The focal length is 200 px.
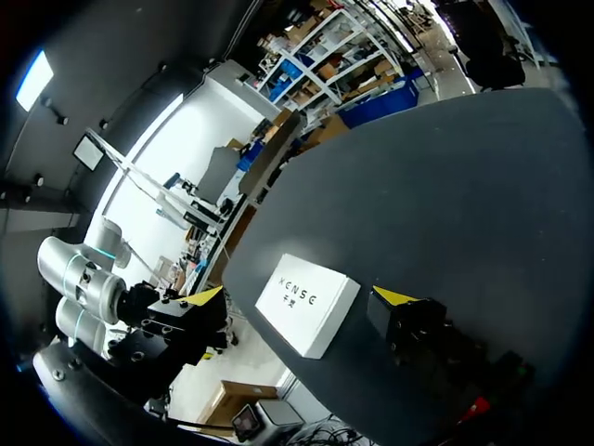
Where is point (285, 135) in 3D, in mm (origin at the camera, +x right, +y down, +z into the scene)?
(-168, -1068, 2201)

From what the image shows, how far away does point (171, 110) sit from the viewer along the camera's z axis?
245.4cm

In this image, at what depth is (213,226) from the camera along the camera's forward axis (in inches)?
56.55

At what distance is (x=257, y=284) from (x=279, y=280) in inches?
6.78

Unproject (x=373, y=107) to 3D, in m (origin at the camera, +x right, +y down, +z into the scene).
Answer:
(0.911, -1.422, 1.969)

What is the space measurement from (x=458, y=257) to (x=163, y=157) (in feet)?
12.281

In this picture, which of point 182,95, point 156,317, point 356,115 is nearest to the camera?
point 156,317

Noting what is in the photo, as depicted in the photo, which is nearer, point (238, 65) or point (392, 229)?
point (392, 229)

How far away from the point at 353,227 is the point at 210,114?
381.8cm

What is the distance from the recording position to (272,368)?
1203 mm

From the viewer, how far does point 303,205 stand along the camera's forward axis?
59.0 centimetres

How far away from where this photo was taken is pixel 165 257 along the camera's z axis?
2.736m

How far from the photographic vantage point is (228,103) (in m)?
3.190

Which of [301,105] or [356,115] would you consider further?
[301,105]

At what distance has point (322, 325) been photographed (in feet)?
0.828

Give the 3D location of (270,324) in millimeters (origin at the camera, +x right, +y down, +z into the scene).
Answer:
(-64, 225, 391)

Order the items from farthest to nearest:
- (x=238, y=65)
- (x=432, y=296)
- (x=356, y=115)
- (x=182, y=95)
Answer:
(x=238, y=65)
(x=182, y=95)
(x=356, y=115)
(x=432, y=296)

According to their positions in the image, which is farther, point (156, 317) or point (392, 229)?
point (392, 229)

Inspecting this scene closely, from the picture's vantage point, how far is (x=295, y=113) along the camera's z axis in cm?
223.4

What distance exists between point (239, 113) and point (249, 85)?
0.627 metres

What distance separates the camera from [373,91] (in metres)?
1.939

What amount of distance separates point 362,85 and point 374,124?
8.010 ft

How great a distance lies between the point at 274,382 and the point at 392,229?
1467mm
